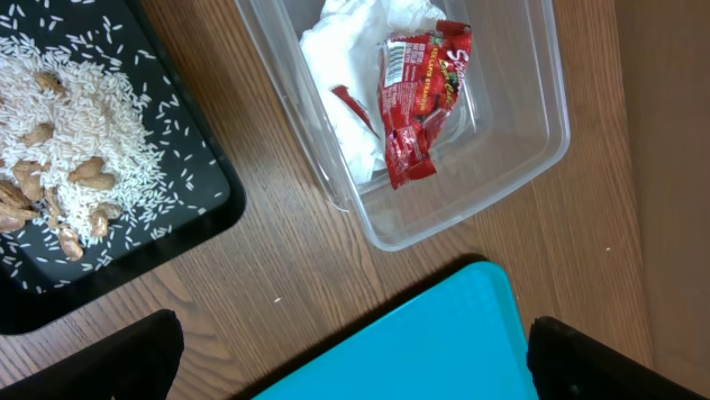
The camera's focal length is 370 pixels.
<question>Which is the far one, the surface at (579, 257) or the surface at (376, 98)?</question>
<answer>the surface at (579, 257)</answer>
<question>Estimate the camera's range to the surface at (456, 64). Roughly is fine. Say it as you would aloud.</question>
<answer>twenty-seven centimetres</answer>
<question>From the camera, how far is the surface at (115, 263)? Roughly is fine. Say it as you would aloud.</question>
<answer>twenty-eight centimetres</answer>
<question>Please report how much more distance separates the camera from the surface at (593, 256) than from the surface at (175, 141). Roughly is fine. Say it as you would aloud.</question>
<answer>twenty-one centimetres</answer>
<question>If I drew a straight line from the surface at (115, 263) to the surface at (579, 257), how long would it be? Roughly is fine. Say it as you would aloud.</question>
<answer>fifty-two centimetres</answer>
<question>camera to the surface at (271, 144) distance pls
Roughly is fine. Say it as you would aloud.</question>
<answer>thirty-one centimetres</answer>
